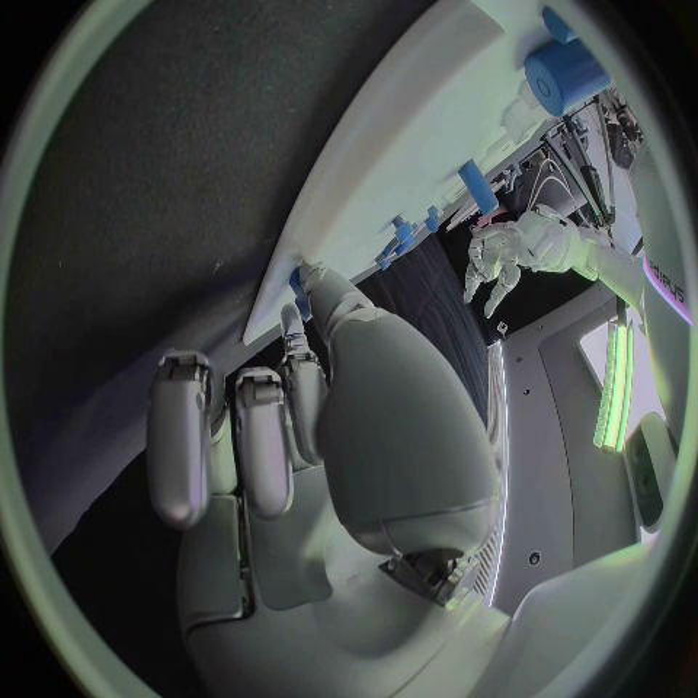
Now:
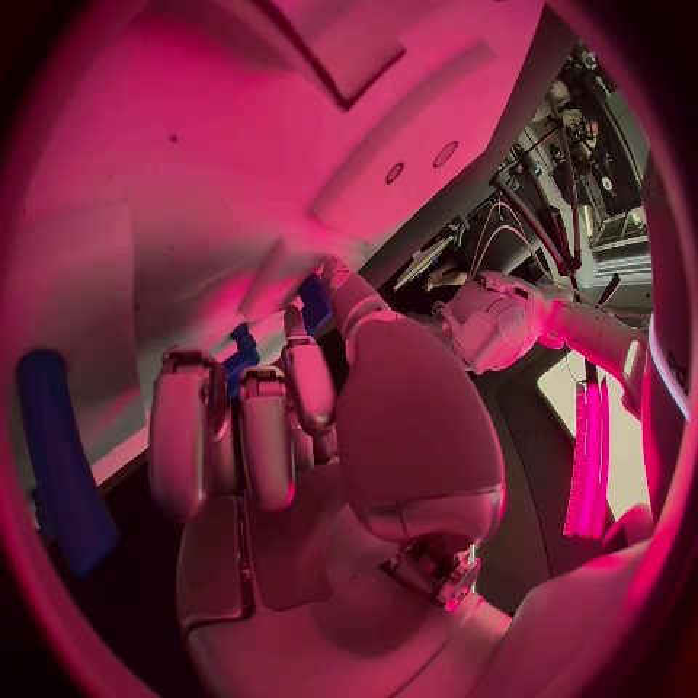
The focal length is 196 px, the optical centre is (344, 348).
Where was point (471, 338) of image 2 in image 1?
[530, 240]
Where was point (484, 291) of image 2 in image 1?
[537, 216]
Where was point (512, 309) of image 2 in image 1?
[554, 227]
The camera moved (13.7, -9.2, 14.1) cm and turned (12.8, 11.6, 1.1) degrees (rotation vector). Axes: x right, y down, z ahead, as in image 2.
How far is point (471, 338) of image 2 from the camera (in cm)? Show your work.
Same point in image 1: (530, 240)
Lens distortion: too large to triangulate
Estimated depth ≈ 19.9 cm
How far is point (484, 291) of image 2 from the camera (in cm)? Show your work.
Same point in image 1: (537, 216)
Lens distortion: too large to triangulate
Estimated depth ≈ 21.9 cm
